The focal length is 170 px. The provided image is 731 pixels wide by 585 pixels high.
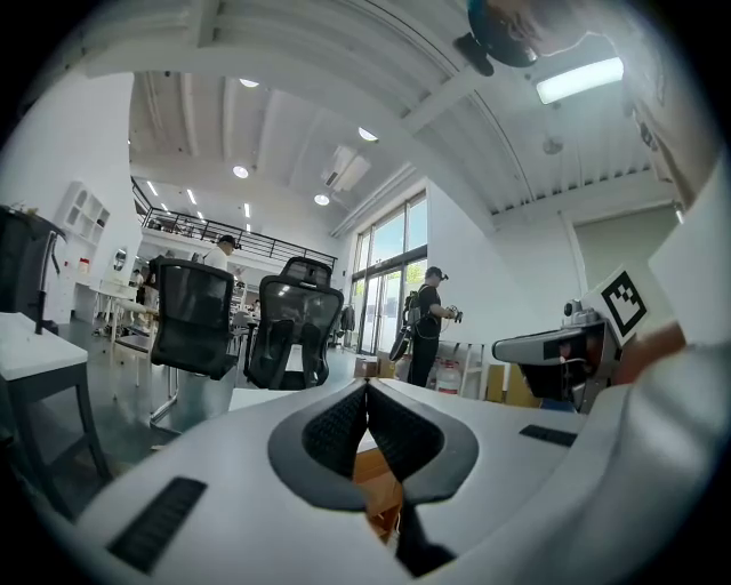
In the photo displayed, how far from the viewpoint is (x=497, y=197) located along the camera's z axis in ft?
5.96

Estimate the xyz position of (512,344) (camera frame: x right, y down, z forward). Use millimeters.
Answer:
(172, 57, 160)

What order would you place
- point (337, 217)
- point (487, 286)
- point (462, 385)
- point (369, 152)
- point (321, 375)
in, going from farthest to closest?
1. point (337, 217)
2. point (369, 152)
3. point (487, 286)
4. point (462, 385)
5. point (321, 375)

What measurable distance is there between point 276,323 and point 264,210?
19.170ft

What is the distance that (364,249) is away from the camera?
19.358ft

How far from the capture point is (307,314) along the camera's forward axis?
103.2 centimetres

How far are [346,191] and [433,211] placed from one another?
10.426 feet

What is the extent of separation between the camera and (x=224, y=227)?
174.82 inches

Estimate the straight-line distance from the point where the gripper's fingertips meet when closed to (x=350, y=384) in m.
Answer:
0.02

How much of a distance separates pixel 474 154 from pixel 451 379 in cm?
240.3

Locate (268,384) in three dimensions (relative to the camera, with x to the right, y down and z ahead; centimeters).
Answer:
(-52.6, 49.6, 83.1)

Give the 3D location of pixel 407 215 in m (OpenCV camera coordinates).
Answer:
(1.162, -2.143, 4.313)

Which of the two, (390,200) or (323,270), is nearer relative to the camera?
(323,270)

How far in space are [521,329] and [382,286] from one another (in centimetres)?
347.2

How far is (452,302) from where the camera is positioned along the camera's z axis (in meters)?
2.59

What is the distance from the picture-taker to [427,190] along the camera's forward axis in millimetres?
3495

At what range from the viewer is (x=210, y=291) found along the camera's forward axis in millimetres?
736

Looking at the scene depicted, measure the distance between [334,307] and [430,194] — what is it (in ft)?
12.18

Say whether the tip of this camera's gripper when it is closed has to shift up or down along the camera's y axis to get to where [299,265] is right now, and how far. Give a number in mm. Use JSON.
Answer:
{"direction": "up", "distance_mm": 230}

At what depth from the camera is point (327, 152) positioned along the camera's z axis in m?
3.86

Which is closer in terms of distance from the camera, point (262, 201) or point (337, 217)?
point (262, 201)

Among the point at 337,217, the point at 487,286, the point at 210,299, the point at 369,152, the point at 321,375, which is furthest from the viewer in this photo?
the point at 337,217

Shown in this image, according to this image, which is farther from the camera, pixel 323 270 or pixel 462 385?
pixel 462 385

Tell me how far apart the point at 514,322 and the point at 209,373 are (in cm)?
291.0

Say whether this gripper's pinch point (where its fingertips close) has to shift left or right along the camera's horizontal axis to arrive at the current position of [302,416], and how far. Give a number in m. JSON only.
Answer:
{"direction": "left", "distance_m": 0.032}

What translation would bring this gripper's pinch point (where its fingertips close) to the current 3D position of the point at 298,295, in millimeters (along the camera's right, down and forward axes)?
(-390, -53, 871)

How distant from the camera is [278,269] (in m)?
5.45
